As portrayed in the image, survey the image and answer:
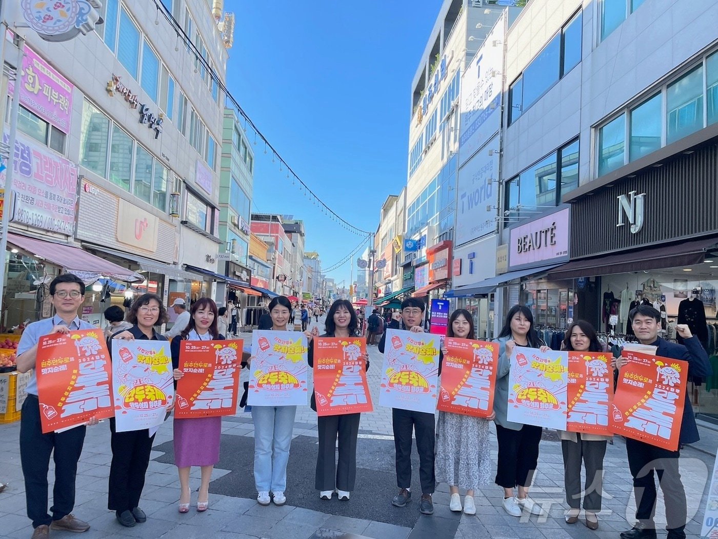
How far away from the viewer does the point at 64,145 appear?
986 centimetres

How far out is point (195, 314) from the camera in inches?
151

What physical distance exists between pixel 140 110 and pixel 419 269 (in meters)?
21.9

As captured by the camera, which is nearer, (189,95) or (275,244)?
(189,95)

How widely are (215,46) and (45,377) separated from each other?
938 inches

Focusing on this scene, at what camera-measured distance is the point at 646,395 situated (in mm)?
3572

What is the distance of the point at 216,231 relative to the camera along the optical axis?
24594mm

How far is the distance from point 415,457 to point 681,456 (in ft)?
12.8

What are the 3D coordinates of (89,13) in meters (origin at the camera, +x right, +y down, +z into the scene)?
(-3.34, -3.17, 5.41)

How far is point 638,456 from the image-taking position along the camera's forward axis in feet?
11.7

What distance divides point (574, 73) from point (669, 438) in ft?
38.4

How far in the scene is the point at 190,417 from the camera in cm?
369

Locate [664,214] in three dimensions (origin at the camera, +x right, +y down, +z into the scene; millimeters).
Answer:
(5800, -1047, 8305)

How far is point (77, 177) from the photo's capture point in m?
10.4

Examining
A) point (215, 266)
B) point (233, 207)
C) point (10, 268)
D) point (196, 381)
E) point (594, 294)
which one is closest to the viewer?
point (196, 381)

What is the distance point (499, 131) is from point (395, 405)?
15.6m

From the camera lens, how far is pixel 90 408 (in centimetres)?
327

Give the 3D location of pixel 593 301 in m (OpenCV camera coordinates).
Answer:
(5.75, 0.77, 10.71)

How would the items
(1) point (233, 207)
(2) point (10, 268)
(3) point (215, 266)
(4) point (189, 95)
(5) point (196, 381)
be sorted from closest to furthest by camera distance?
(5) point (196, 381) → (2) point (10, 268) → (4) point (189, 95) → (3) point (215, 266) → (1) point (233, 207)

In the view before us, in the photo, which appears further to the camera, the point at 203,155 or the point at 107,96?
the point at 203,155

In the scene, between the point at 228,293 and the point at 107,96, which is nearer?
the point at 107,96

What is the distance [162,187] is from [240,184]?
1472 cm

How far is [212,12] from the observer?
21578mm
